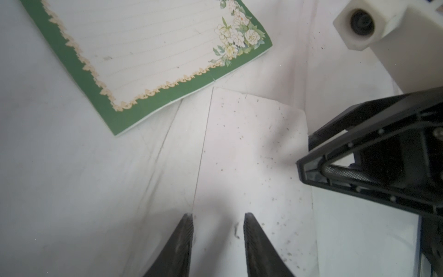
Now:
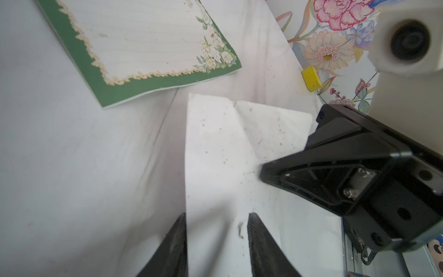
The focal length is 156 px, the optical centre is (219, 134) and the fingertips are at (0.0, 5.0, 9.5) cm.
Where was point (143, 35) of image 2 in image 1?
[151, 42]
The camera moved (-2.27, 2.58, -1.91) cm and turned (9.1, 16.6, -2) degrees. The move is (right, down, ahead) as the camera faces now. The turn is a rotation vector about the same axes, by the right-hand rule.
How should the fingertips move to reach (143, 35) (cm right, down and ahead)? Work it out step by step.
Same point in image 1: (151, 42)
Lens distortion: small
Corrected for the turn = (151, 42) rotated by (-9.1, -16.6, 2) degrees = (100, 57)
Disparity in x = 100 − 143 = -43 px
Pixels from centre = 100 − 219 = -119 px
Depth = (focal length × move right − pixels from centre × move ahead) ÷ disparity = (156 × (-2.27) − (-119) × (-1.91)) ÷ (-43) = (-354.12 − 227.29) ÷ (-43) = -581.41 ÷ (-43) = 13.5 cm
Right of the camera ≈ -6.6 cm
Down from the camera ≈ -8.1 cm
From the fingertips = (right, down, depth) − fingertips = (-6.6, -8.1, 13.5) − (0.0, 5.0, 9.5) = (-6.6, -13.1, 4.0) cm
Between the fingers? no
